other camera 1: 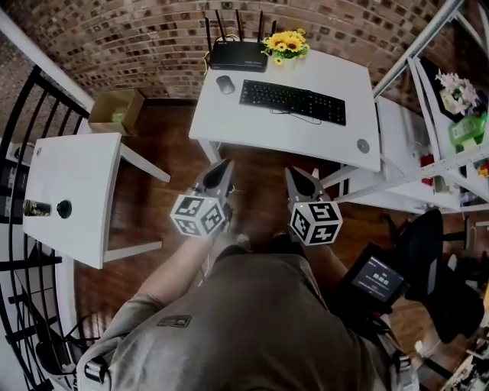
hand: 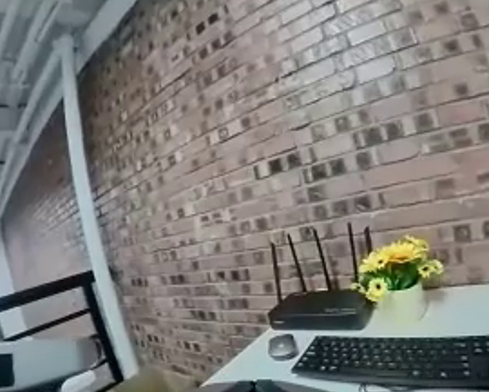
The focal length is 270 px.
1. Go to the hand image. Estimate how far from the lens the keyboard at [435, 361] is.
12.3 inches
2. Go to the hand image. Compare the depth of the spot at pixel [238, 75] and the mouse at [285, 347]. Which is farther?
The spot at pixel [238, 75]
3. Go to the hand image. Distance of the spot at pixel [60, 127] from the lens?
80.5 inches
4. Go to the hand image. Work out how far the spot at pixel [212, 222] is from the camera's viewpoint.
43.5 inches
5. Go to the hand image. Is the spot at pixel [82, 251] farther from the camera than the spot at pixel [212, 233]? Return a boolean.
True
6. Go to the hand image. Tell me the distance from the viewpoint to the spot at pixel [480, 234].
22.4 inches
